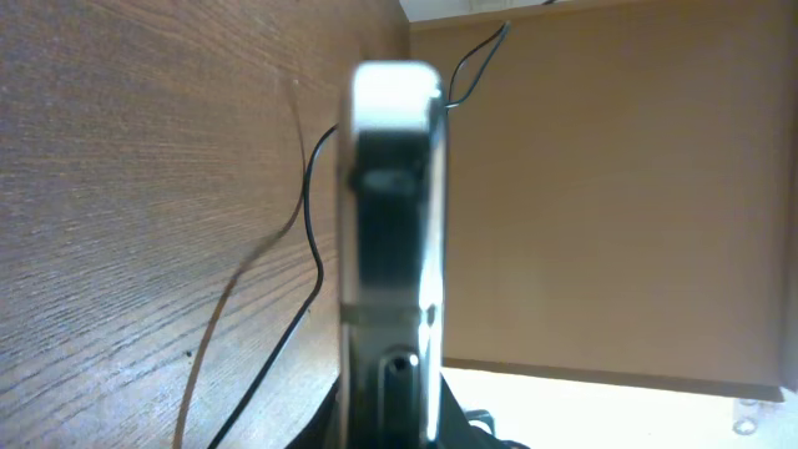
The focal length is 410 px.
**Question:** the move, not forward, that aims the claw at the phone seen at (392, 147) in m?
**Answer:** For a straight-on approach to the phone, shift the end effector 0.000 m to the left and 0.057 m up.

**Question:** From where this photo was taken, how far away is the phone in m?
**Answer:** The z-distance from the camera to the phone is 0.055 m.

